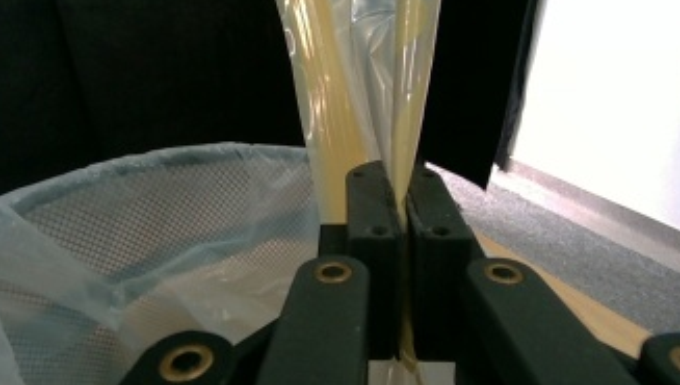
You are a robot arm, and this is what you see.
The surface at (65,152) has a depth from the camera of 44.1 inches.
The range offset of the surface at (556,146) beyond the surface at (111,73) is 28.0 inches.
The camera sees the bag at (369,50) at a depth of 4.9 inches.
